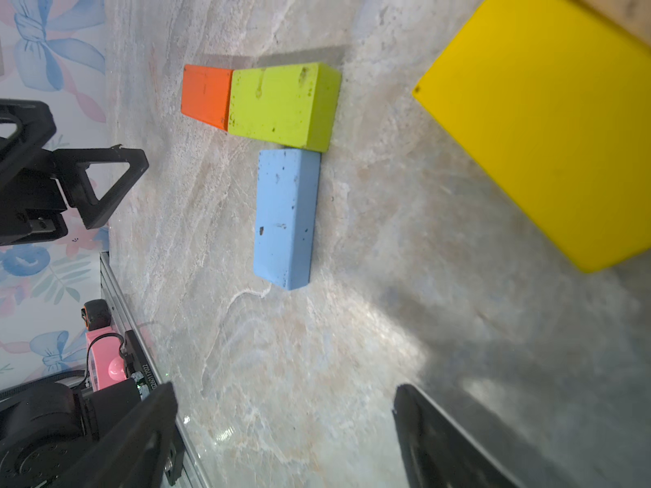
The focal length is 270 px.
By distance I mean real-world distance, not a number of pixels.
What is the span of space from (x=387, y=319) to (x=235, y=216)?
0.113 meters

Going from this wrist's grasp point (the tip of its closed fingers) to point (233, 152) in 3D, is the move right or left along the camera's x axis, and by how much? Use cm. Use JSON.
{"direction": "left", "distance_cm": 4.8}

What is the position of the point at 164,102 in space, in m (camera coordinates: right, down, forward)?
(-0.145, -0.119, 0.228)

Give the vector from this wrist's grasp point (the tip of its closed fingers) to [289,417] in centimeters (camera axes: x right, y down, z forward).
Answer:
(-0.9, 4.4, 6.5)

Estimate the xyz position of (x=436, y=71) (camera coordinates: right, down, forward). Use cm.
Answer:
(3.1, -4.5, 8.2)

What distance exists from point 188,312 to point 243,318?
9.1 centimetres

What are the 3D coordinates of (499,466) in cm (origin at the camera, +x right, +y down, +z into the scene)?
(5.5, 6.7, 9.6)

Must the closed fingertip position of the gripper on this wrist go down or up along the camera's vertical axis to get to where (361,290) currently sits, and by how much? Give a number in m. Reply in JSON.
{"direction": "up", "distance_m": 0.032}

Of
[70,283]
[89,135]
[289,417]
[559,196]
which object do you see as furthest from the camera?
[70,283]

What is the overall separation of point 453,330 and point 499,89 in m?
0.068

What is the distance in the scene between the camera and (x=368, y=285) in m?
0.119

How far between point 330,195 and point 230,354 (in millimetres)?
141

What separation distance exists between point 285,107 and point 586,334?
0.398 feet

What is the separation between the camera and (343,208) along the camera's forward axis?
123mm

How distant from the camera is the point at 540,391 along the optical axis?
8.8 centimetres

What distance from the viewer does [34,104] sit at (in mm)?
114

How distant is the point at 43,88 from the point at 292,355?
1.678 feet

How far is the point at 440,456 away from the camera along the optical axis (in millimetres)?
72

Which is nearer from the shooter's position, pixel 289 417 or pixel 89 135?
pixel 289 417

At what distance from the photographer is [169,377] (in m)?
0.287

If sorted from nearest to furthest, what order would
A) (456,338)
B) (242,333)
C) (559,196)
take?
(559,196)
(456,338)
(242,333)

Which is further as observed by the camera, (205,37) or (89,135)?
(89,135)

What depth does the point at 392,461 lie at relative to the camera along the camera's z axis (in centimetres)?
12.0

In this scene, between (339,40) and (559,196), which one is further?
(339,40)

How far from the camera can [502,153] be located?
0.075m

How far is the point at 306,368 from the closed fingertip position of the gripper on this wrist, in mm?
54

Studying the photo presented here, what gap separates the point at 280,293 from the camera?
15.4 centimetres
